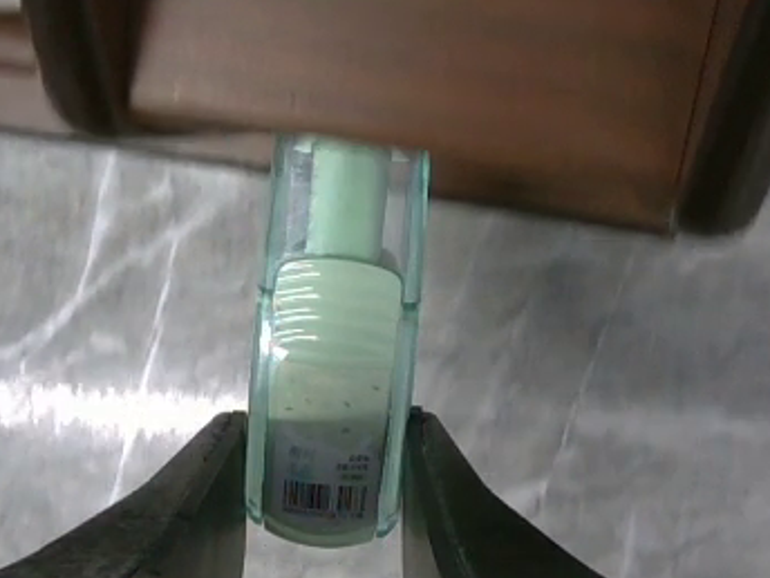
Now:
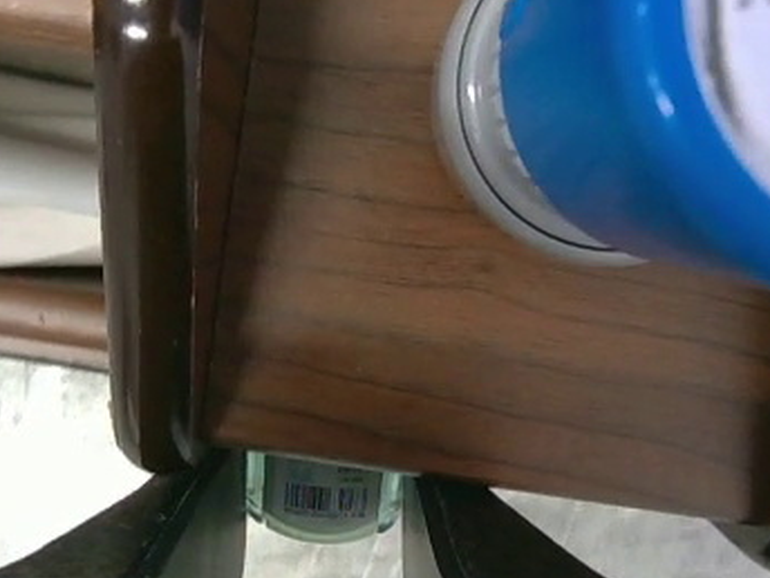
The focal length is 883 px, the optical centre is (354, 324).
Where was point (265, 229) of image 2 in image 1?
out of view
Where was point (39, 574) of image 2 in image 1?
on the gripper
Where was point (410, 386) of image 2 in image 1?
out of view
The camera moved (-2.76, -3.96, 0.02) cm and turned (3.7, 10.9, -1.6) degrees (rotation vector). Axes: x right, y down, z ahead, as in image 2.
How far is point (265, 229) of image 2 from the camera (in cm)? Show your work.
Match in image 1: out of view, so can't triangulate
Depth by eye ≈ 9.5 cm
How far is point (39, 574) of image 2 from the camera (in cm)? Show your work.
Match in image 1: it moves with the camera, so can't triangulate
Depth by eye ≈ 8.1 cm
